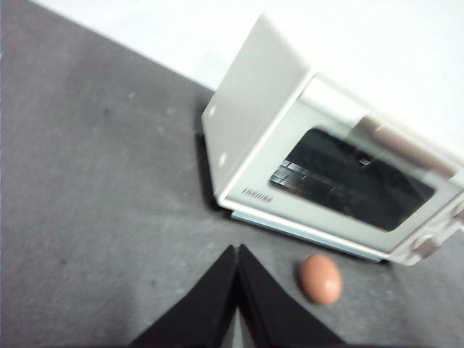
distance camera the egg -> Roughly 14.7 inches
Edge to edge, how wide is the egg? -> Roughly 1.9 inches
